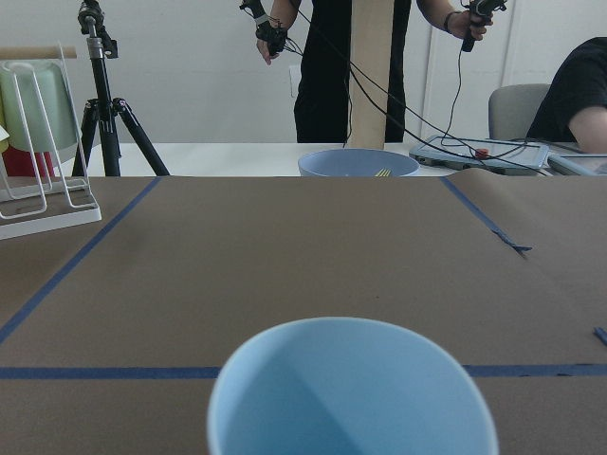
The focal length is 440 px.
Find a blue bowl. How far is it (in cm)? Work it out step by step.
Position in the image: (340, 161)
Endpoints: (298, 162), (416, 162)
Apparent span = 416 - 298 = 118 px
Physical span ~ 19.5 cm
Distance = focal length * physical span / apparent span = 440 * 19.5 / 118 = 72.7 cm
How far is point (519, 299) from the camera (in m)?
0.34
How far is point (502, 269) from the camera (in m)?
0.38
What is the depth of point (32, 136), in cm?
45.5
